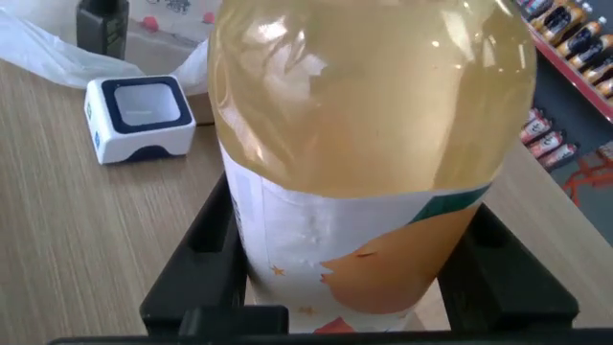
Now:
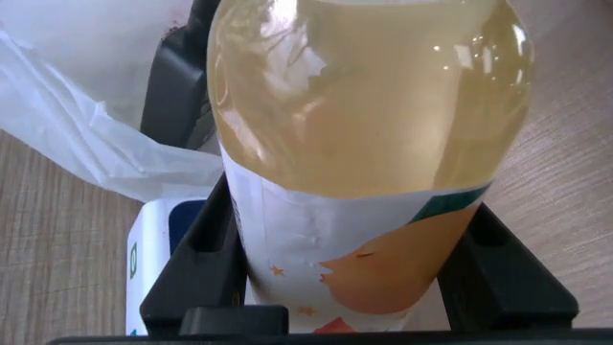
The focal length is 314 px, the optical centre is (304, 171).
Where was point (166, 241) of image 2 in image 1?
[102, 91]
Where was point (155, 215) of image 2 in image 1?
[95, 82]
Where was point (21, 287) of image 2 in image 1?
[41, 123]
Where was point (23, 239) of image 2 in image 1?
[34, 105]
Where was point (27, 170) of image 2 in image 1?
[24, 77]
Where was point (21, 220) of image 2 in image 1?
[30, 98]
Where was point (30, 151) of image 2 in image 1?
[22, 69]
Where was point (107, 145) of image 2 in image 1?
[64, 56]
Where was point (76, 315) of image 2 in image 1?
[69, 134]
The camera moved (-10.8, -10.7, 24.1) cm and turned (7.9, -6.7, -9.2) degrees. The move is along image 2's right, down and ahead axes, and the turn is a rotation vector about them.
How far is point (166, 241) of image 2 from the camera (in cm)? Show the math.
In image 1: (102, 91)
Lens distortion: small
Corrected for the turn = (102, 91) rotated by (-7.9, 6.7, 9.2) degrees = (166, 114)
Shift in y = 114 - 241 = -127 px
Pixels from centre = 114 - 171 = -57 px
Depth = (focal length · move down - pixels from centre · move ahead) / shift = (314 · (-10.7) - (-57) · 24.1) / (-127) = (-3359.8 - (-1373.7)) / (-127) = -1986.1 / (-127) = 15.6 cm
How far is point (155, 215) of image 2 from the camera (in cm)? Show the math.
In image 1: (95, 82)
Lens distortion: small
Corrected for the turn = (95, 82) rotated by (-7.9, 6.7, 9.2) degrees = (162, 105)
Shift in y = 105 - 215 = -110 px
Pixels from centre = 105 - 171 = -66 px
Depth = (focal length · move down - pixels from centre · move ahead) / shift = (314 · (-10.7) - (-66) · 24.1) / (-110) = (-3359.8 - (-1590.6)) / (-110) = -1769.2 / (-110) = 16.1 cm
